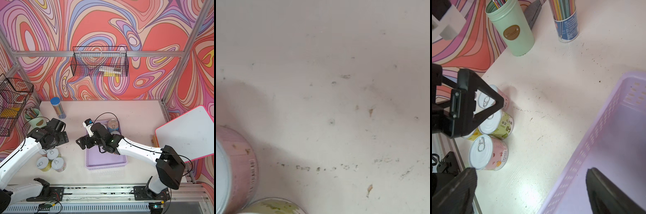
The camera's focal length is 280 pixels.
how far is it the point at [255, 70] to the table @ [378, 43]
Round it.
about 11 cm

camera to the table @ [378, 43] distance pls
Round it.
about 25 cm

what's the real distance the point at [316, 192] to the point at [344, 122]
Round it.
about 6 cm

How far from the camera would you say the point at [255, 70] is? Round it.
about 25 cm

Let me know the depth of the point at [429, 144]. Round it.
about 23 cm

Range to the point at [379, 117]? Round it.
about 24 cm

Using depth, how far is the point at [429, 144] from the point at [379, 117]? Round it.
about 5 cm

